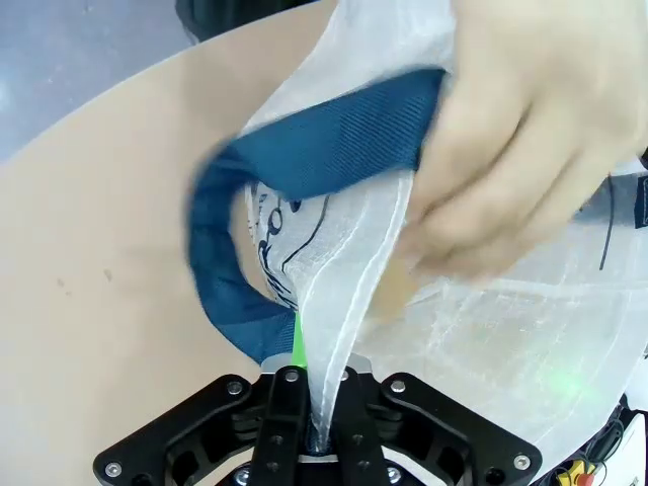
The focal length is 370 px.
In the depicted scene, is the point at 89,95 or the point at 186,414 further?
the point at 89,95

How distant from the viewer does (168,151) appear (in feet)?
1.165

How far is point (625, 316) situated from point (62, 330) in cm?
48.1

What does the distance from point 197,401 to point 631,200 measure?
0.816ft

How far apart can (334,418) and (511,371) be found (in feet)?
0.535

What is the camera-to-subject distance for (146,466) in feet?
0.227

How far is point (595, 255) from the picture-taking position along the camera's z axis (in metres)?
0.188

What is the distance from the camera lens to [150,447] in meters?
0.076

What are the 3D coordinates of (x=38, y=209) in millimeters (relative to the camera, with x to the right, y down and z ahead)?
(-316, -43, 317)

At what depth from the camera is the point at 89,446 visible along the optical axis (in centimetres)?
31.8

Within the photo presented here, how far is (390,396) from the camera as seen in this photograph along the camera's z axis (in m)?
0.101

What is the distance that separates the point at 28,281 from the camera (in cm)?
31.1

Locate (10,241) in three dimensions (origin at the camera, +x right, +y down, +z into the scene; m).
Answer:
(-0.356, -0.007, 0.306)

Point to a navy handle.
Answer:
(303, 152)

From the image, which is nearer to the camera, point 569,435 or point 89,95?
point 569,435

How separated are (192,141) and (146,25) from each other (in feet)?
4.183

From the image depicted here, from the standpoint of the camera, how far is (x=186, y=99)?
36.1 cm

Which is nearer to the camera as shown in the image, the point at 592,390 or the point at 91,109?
the point at 592,390
